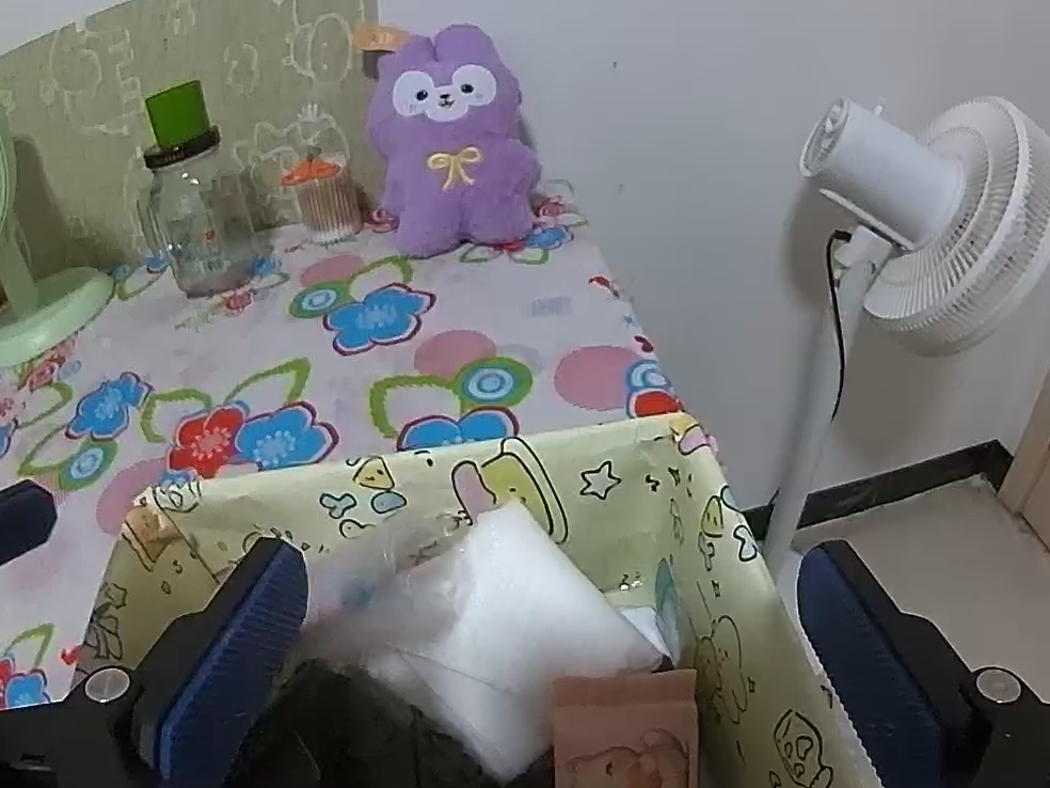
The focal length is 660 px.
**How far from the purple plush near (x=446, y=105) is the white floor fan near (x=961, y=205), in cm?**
48.4 cm

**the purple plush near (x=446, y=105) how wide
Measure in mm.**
122 mm

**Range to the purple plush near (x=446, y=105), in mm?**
520 mm

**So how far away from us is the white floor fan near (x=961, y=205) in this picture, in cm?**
52.5 cm

